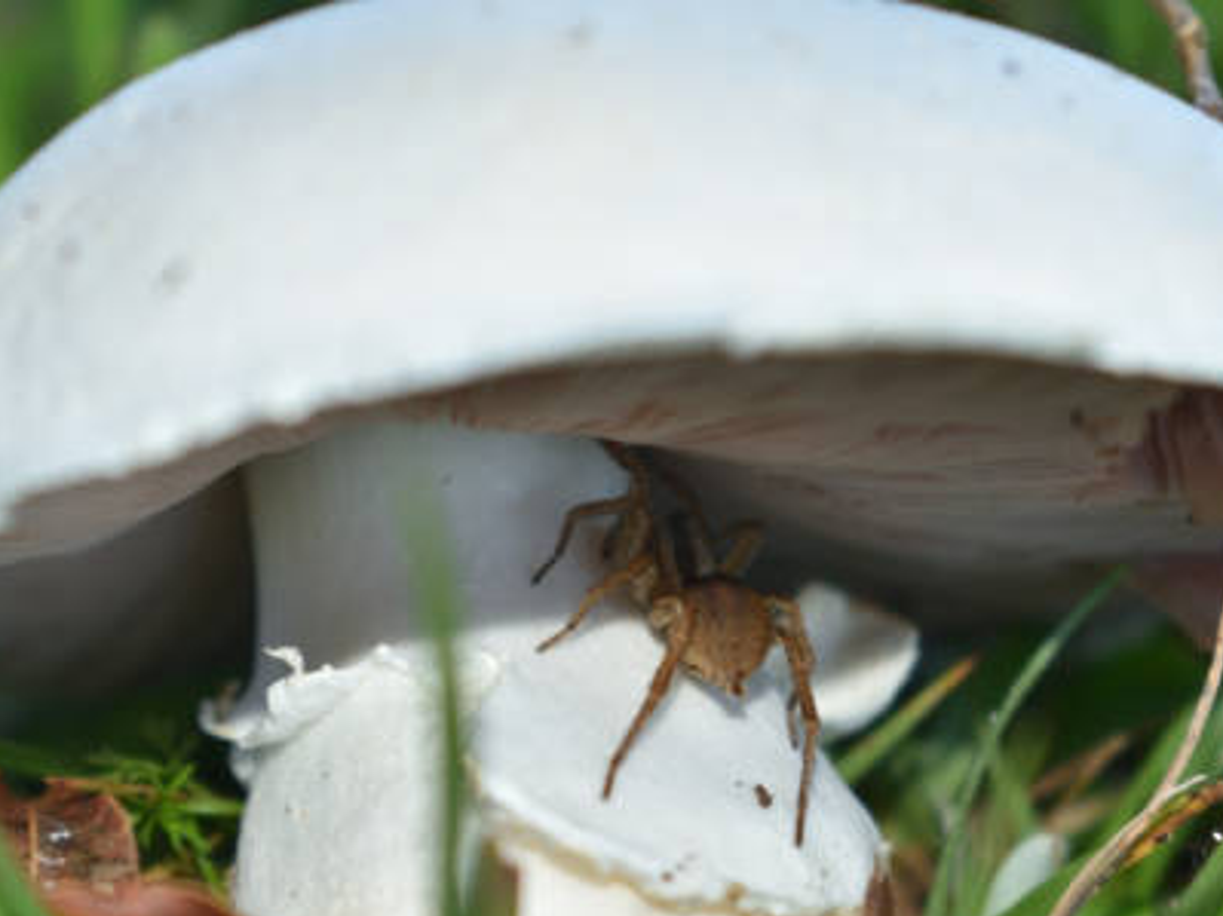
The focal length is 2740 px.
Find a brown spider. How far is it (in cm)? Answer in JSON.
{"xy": [694, 608], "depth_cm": 16.9}
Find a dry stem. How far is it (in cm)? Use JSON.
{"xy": [1117, 840], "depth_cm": 17.1}
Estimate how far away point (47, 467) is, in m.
0.136
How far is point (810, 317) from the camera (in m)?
0.131
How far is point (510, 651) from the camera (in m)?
0.167
